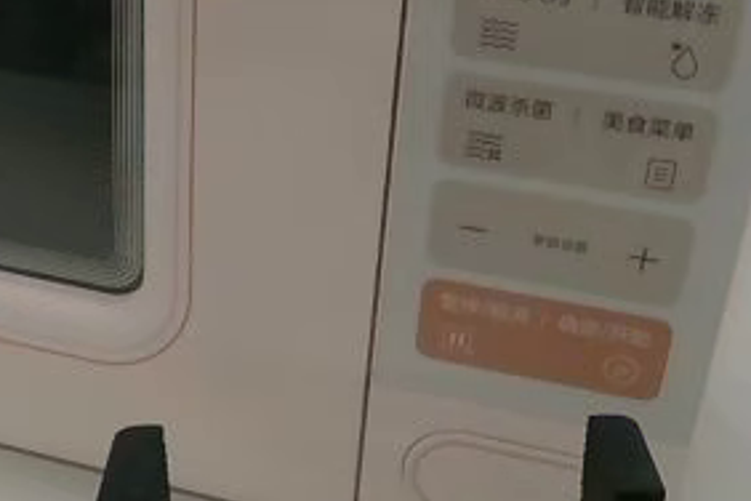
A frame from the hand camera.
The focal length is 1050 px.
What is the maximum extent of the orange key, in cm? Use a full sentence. The span of the orange key along its longest direction is 6.0 centimeters.
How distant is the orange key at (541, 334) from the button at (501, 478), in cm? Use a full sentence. A string stretched from the button to the orange key would measure 4.5 centimeters.
